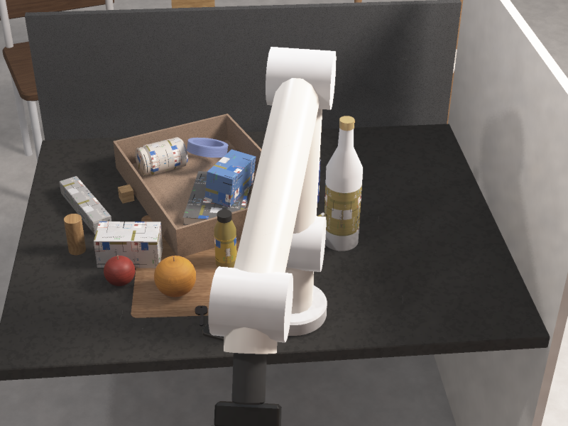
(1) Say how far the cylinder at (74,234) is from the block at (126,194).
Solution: 0.21 m
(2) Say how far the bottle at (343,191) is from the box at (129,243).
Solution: 0.45 m
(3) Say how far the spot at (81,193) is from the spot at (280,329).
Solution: 0.93 m
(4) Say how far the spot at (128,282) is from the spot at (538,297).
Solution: 0.82 m
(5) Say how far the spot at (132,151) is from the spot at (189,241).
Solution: 0.39 m
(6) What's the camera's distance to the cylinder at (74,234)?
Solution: 1.96 m
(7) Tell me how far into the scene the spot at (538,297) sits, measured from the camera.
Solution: 1.84 m
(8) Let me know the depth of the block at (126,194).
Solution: 2.14 m
